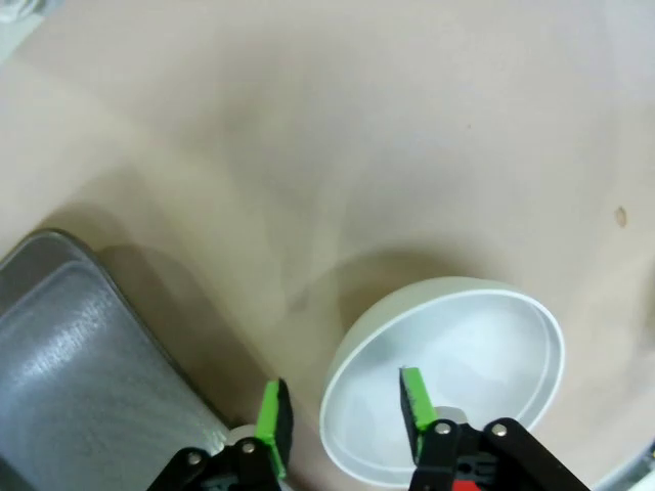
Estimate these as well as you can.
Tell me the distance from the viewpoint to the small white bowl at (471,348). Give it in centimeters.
About 15 centimeters from the camera.
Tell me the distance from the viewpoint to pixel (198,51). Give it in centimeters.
About 13 centimeters from the camera.
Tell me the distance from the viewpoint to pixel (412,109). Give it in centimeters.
About 14 centimeters from the camera.
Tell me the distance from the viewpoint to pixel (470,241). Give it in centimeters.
About 17 centimeters from the camera.
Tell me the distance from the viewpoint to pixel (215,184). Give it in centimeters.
About 15 centimeters from the camera.
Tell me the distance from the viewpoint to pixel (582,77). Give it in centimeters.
About 14 centimeters from the camera.
